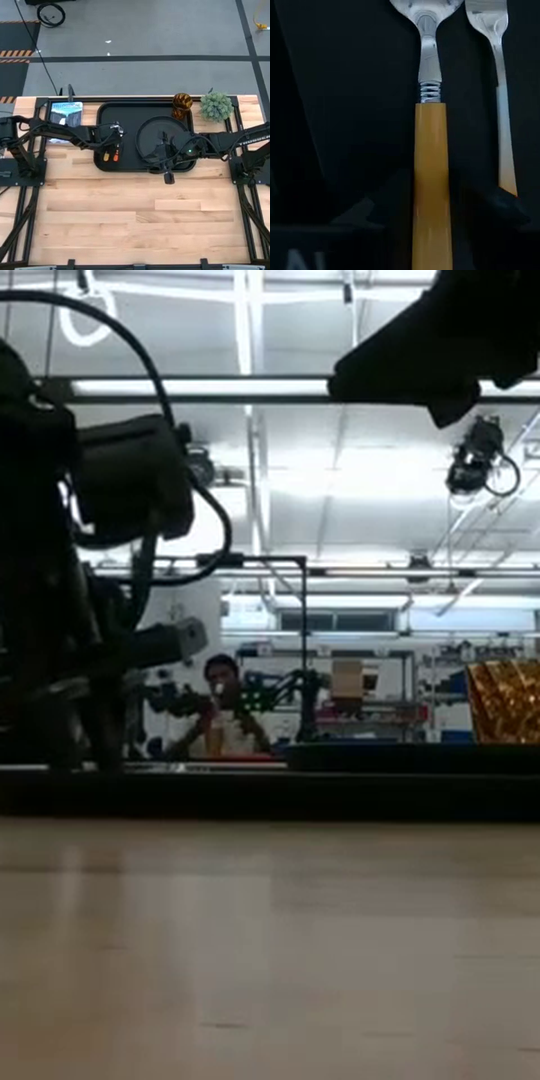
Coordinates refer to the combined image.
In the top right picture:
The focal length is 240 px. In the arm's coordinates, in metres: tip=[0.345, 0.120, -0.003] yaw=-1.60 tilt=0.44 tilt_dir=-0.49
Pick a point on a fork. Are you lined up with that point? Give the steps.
Fork: pixel (504, 105)
Going straight down, the gripper lands at: (436, 179)
Offset right in the image ≈ 0.027 m
Offset up in the image ≈ 0.033 m
Image right, in the arm's axes = (cos(yaw), sin(yaw)) = (cos(-1.60), sin(-1.60)) = (-0.029, -1.000)
Image up, in the arm's axes = (-sin(yaw), cos(yaw)) = (1.000, -0.029)
Move = offset right × image right + offset up × image up = 0.027 × (-0.029, -1.000) + 0.033 × (1.000, -0.029) = (0.032, -0.028) m
Goal = tip + move = (0.345, 0.120) + (0.032, -0.028) = (0.377, 0.092) m
Distance to move = √(0.032² + (-0.028)²) = 0.043 m
Lined up (within 0.02 m)? 0.043 ≥ 0.02, so no
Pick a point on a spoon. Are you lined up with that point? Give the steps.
Spoon: pixel (430, 187)
Going straight down, the gripper lands at: (436, 179)
Offset right in the image ≈ -0.006 m
Offset up in the image ≈ -0.002 m
Image right, in the arm's axes = (cos(yaw), sin(yaw)) = (cos(-1.60), sin(-1.60)) = (-0.029, -1.000)
Image up, in the arm's axes = (-sin(yaw), cos(yaw)) = (1.000, -0.029)
Move = offset right × image right + offset up × image up = -0.006 × (-0.029, -1.000) + (-0.002) × (1.000, -0.029) = (-0.002, 0.006) m
Goal = tip + move = (0.345, 0.120) + (-0.002, 0.006) = (0.343, 0.126) m
Distance to move = √((-0.002)² + 0.006²) = 0.006 m
Lined up (within 0.02 m)? 0.006 < 0.02, so yes
